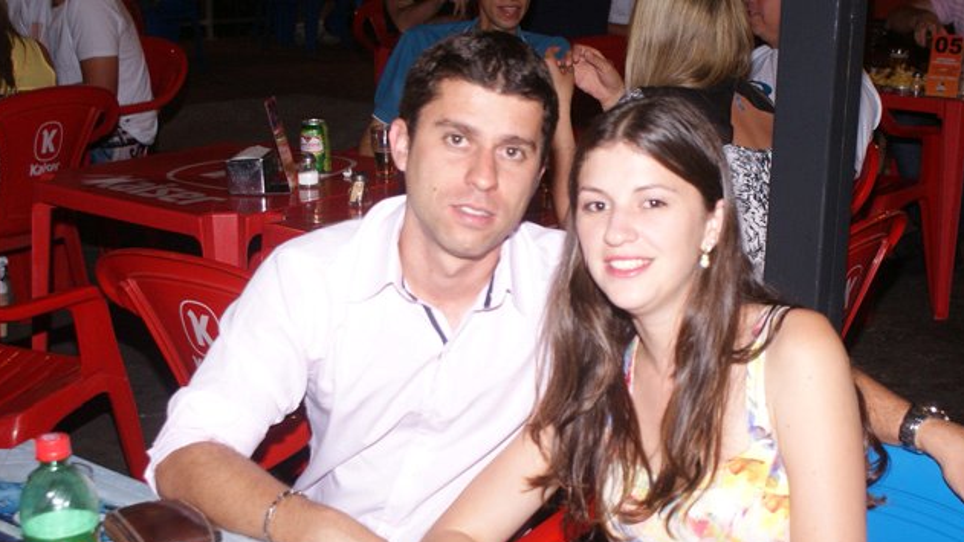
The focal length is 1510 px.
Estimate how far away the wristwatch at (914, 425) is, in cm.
156.0
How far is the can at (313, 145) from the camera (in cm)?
345.0
